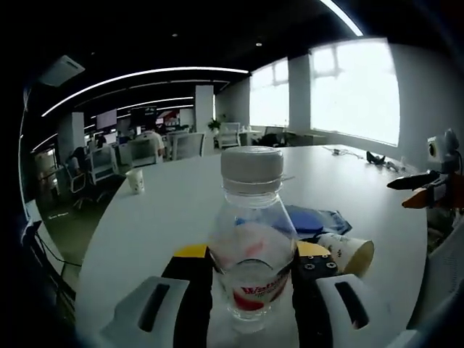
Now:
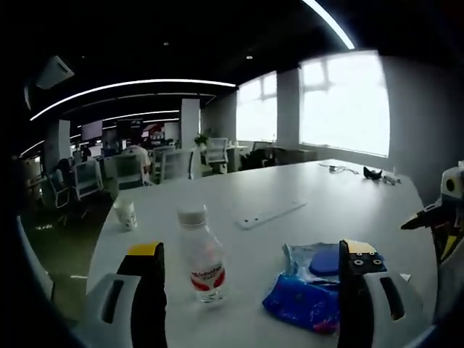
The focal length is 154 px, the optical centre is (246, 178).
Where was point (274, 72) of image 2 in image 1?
[285, 59]
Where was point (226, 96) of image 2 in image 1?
[239, 82]
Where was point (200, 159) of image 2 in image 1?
[213, 143]
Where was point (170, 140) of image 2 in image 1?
[186, 126]
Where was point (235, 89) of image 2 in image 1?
[248, 75]
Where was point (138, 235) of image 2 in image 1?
[144, 196]
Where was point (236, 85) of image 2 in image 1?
[249, 72]
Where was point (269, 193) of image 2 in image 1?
hidden
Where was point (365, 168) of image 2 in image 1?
[369, 153]
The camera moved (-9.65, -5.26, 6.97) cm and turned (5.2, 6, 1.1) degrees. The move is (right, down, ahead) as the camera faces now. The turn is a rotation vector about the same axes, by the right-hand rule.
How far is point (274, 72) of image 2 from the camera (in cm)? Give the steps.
In image 1: (285, 59)
Lens distortion: too large to triangulate
Depth by eye: about 301.1 cm
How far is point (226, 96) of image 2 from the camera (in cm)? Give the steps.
In image 1: (239, 82)
Lens distortion: too large to triangulate
Depth by eye: about 467.9 cm
